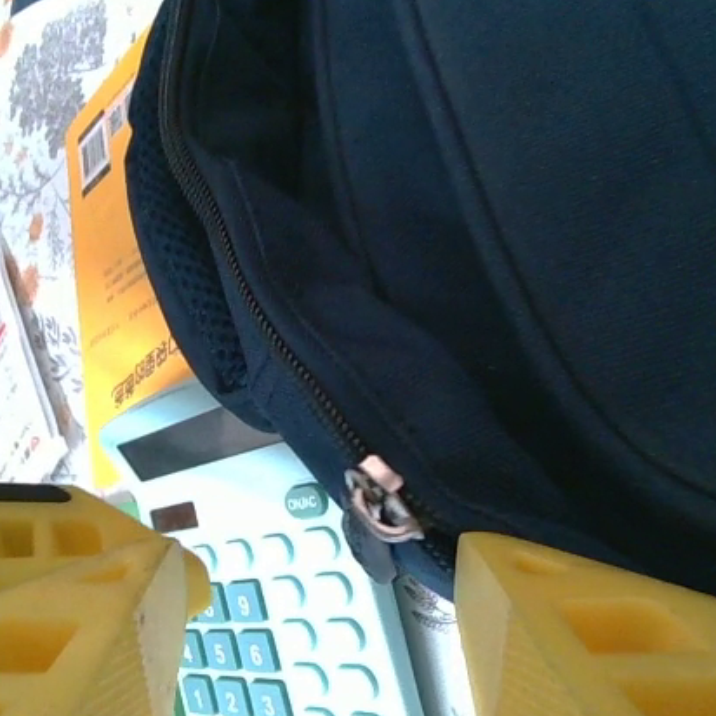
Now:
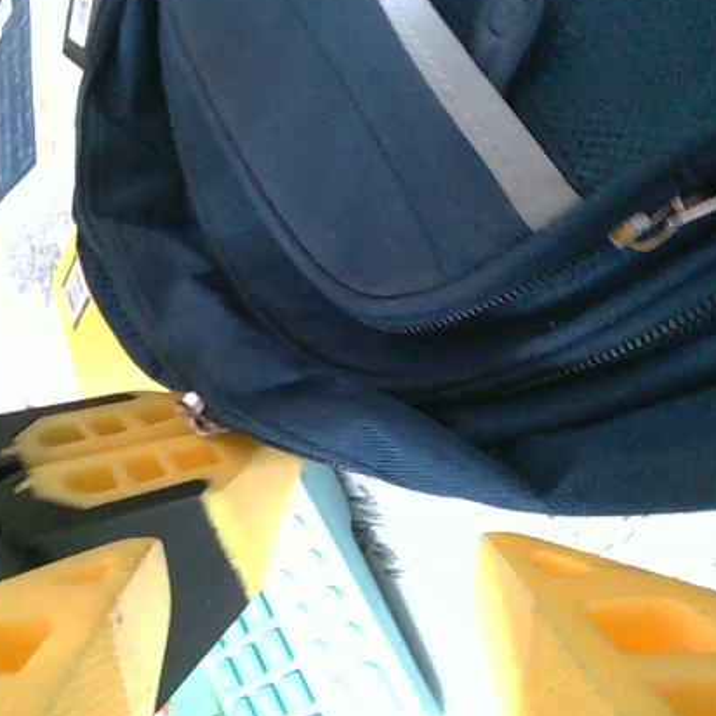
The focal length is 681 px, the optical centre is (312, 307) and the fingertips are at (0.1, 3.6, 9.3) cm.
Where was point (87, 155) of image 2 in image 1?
[190, 54]
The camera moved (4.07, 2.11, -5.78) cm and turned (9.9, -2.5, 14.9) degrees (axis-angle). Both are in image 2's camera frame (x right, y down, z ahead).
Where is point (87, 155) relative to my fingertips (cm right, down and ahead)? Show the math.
Match in image 1: (190, 54)
Lens distortion: small
With the camera's turn undone = (190, 54) rotated by (-9.9, 2.5, -14.9) degrees = (182, 215)
Parallax in x = 182 - 87 = 95 px
Pixels from centre = 182 - 312 = -130 px
Depth = (focal length · move right - pixels from centre · move ahead) / parallax = (681 · 4.07 - (-130) · (-5.78)) / 95 = (2771.67 - 751.4) / 95 = 2020.27 / 95 = 21.3 cm
Right of the camera = (x - centre x) · depth / focal length = (87 - 312) · 21.3 / 681 = -7.0 cm
Down from the camera = (y - centre y) · depth / focal length = (155 - 307) · 21.3 / 681 = -4.8 cm
Offset = (right, down, depth) - fingertips = (-7.0, -4.8, 21.3) - (0.1, 3.6, 9.3) = (-7.1, -8.4, 12.0) cm
Between the fingers? no
